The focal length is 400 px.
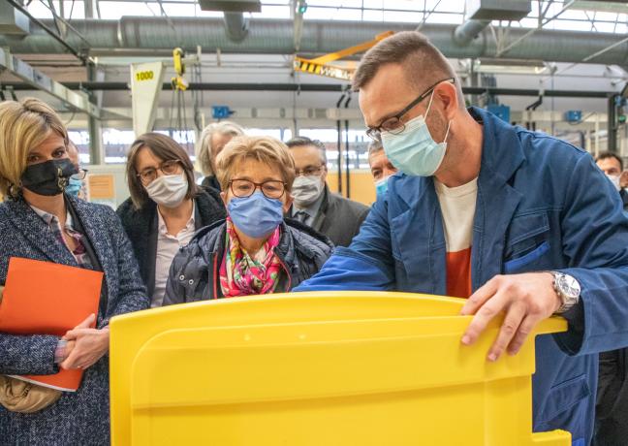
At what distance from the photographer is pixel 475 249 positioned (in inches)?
35.4

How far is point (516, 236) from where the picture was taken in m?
0.86

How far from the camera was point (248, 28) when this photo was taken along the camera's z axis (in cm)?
514

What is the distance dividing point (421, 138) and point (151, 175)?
3.81 feet

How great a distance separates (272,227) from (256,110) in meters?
5.73

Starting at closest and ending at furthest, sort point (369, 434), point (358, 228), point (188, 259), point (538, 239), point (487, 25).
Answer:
point (369, 434) → point (538, 239) → point (188, 259) → point (358, 228) → point (487, 25)

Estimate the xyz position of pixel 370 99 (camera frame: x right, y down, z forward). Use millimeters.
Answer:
(139, -303, 984)

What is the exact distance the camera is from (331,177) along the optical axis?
19.9 feet

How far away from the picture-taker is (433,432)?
1.67 ft

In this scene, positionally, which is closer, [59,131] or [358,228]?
[59,131]

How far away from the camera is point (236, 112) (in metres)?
6.65

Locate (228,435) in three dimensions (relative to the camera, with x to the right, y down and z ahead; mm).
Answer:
(-103, 254, 480)

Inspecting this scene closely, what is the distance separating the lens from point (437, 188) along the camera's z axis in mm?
1025

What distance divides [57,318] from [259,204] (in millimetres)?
662

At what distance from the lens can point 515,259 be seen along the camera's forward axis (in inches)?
34.0

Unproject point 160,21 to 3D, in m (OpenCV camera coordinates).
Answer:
(-1.95, -2.56, 5.11)

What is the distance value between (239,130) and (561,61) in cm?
556

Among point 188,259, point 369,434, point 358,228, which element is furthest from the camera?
point 358,228

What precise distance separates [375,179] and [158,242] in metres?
1.24

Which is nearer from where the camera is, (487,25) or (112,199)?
(112,199)

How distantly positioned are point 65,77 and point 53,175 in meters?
6.68

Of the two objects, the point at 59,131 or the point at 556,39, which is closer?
the point at 59,131

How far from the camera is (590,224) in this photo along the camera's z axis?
0.77 metres
